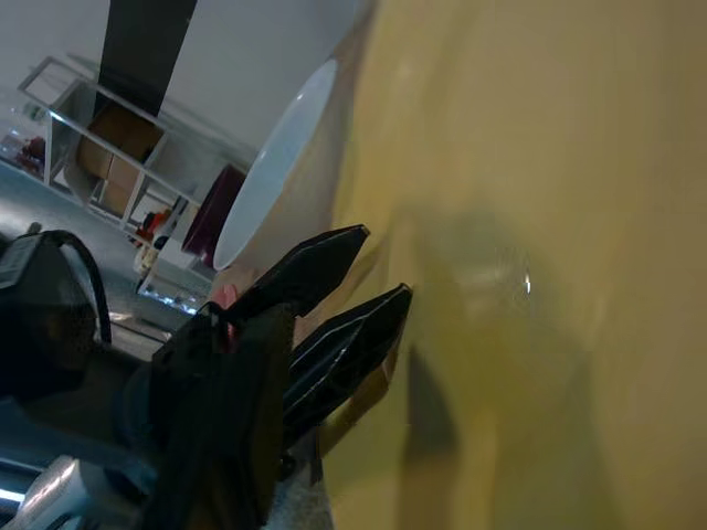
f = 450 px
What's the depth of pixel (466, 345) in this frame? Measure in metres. 0.109 m
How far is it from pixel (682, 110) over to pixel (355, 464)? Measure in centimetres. 11.7 cm
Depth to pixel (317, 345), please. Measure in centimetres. 12.7 cm
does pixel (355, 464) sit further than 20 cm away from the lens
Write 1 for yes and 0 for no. 0
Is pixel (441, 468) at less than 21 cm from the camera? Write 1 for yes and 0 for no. 1
